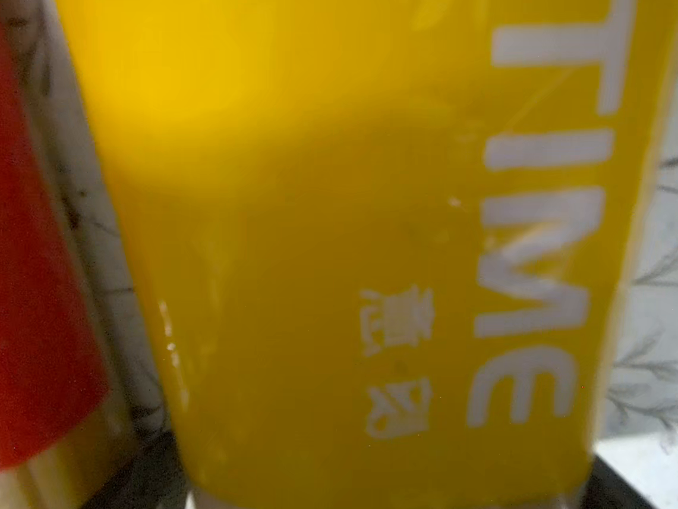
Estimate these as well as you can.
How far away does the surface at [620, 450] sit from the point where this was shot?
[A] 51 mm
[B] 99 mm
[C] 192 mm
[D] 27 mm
[B] 99 mm

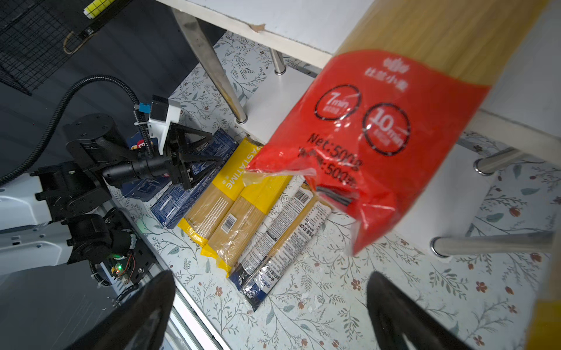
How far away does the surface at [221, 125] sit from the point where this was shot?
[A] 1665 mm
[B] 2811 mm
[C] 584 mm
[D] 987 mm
[C] 584 mm

